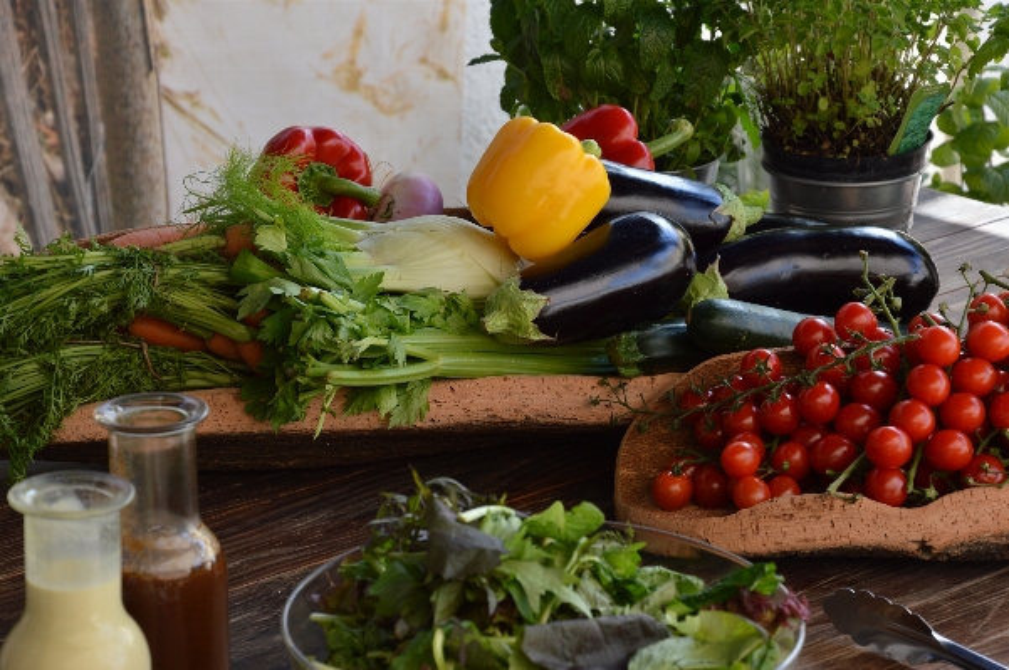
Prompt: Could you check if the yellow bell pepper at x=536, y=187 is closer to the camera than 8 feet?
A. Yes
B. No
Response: A.

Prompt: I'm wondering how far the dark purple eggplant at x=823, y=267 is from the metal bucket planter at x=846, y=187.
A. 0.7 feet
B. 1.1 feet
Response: A.

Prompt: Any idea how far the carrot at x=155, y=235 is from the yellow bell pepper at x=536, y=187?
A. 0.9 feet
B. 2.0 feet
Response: A.

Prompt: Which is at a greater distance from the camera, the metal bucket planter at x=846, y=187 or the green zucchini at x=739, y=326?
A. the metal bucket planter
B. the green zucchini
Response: A.

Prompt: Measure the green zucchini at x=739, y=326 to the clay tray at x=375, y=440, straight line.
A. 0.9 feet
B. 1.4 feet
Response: A.

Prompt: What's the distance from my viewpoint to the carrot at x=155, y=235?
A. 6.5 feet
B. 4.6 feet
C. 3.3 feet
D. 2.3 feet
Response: B.

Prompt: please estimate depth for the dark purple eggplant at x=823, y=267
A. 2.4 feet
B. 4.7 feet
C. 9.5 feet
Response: B.

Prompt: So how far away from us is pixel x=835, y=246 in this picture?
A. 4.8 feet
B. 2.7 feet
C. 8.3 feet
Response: A.

